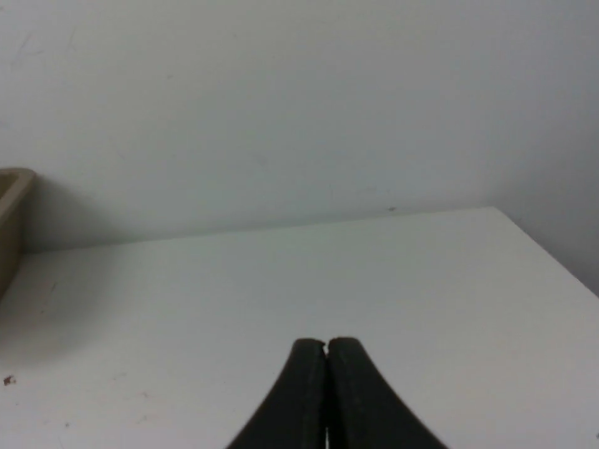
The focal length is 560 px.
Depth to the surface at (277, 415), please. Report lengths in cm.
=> 8.4 centimetres
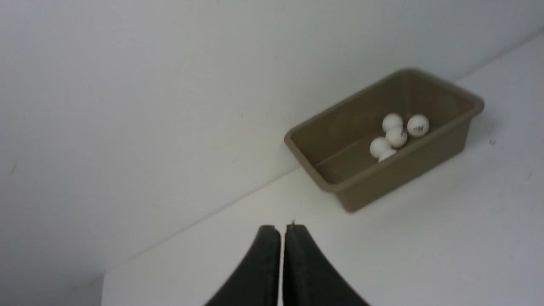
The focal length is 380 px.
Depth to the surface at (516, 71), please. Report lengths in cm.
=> 80.7 centimetres
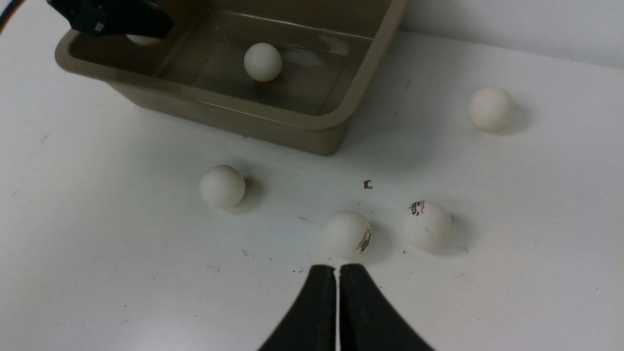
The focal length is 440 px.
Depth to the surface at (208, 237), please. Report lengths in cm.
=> 39.9 centimetres
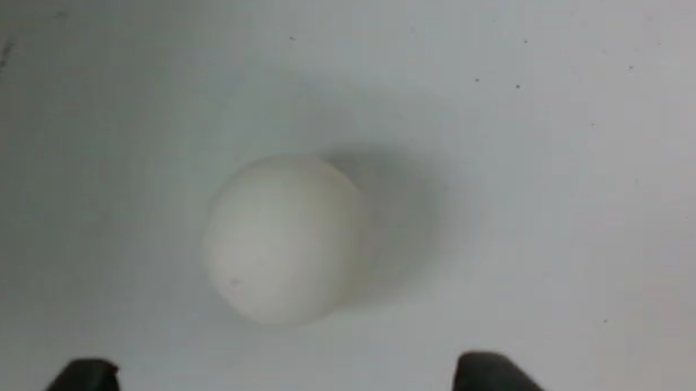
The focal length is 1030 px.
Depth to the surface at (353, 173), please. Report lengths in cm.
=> 26.0 centimetres
